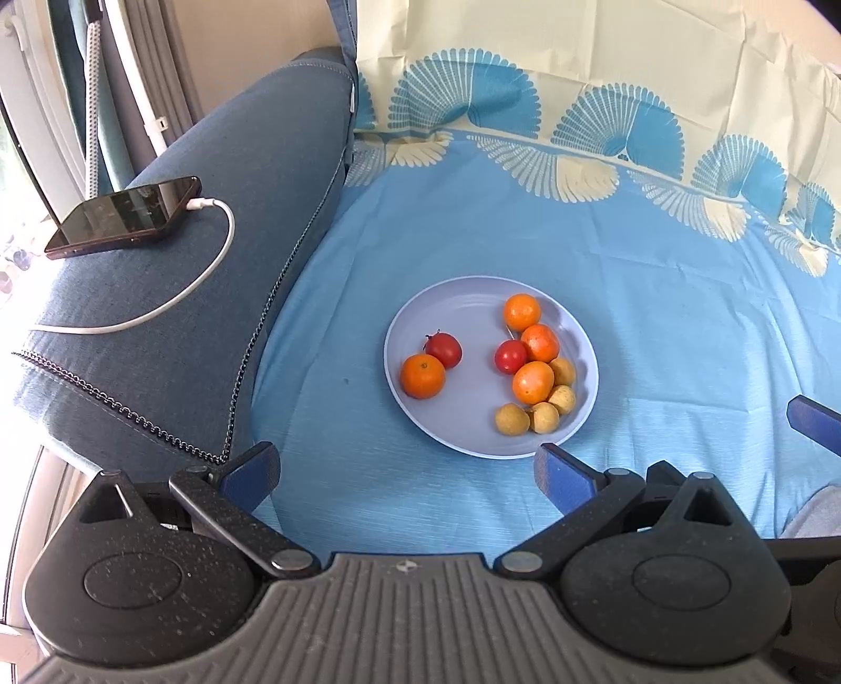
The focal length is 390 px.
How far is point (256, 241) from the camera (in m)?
0.324
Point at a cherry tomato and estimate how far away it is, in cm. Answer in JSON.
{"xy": [512, 354], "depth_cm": 33.6}
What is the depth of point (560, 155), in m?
0.562
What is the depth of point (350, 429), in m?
0.324
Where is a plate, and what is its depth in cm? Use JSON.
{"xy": [462, 307], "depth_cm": 38.5}
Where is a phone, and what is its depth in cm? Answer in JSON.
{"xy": [135, 217], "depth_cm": 23.9}
